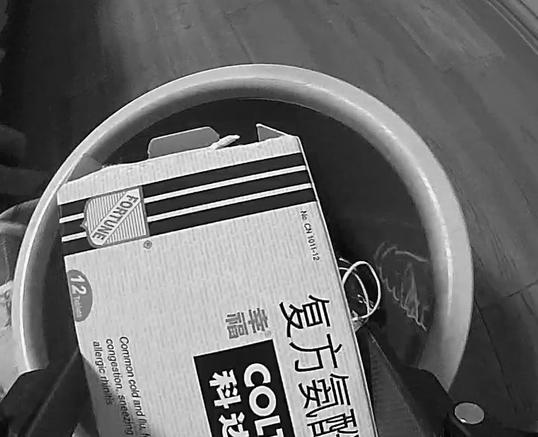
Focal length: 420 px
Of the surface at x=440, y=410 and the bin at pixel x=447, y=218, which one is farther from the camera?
The bin at pixel x=447, y=218, I'd say.
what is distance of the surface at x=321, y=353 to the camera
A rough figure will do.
Close to 98mm.
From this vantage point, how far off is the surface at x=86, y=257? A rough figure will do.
The surface at x=86, y=257 sits about 100mm away.
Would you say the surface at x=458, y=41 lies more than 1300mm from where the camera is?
No
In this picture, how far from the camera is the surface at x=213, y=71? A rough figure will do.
Close to 249mm.
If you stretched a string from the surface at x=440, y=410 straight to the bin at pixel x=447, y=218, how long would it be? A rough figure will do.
I get 120mm.
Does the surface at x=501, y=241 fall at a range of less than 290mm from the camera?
No
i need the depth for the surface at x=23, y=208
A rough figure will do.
323mm or so.
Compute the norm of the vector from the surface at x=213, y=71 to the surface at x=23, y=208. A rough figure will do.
About 215mm apart.
